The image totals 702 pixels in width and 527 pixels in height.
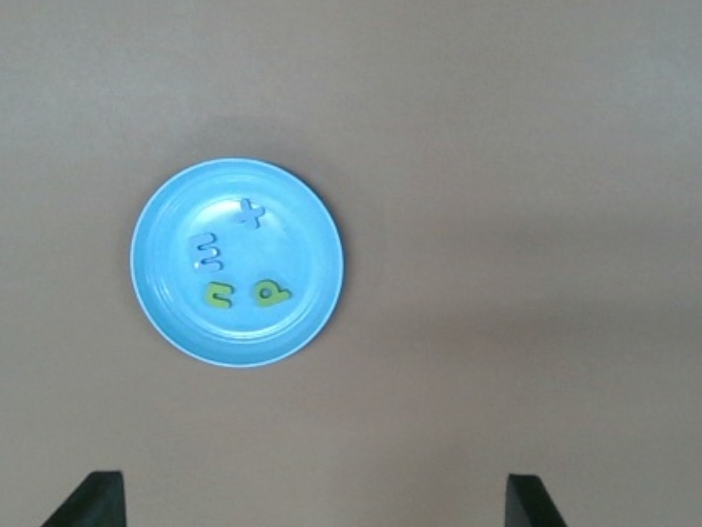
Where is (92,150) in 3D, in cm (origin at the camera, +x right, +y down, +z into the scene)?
(-24.4, -10.6, 61.0)

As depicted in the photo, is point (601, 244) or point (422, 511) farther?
point (422, 511)

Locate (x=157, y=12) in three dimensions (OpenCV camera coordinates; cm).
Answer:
(-17.6, -22.8, 58.8)

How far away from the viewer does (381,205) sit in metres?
0.620

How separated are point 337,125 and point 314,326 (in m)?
0.190

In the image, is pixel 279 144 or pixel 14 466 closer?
pixel 279 144

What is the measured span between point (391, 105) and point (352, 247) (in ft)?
0.454

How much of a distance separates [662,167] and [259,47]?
397 mm

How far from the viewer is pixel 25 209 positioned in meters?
0.620

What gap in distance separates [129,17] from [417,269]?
1.165 feet

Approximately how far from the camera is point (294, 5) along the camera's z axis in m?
0.587

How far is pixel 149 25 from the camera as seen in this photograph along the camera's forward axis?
59.0 cm

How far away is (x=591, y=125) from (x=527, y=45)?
9.6 centimetres

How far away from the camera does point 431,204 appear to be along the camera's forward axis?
61.9 cm

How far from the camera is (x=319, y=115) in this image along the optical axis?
1.985 ft

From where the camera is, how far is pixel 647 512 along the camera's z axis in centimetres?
67.8

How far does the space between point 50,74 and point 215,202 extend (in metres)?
0.191

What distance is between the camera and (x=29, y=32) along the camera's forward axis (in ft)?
1.939

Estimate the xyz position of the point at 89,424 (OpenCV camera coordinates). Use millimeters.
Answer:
(-268, 165, 660)

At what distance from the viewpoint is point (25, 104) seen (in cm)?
60.3

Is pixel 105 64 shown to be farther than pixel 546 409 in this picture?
No
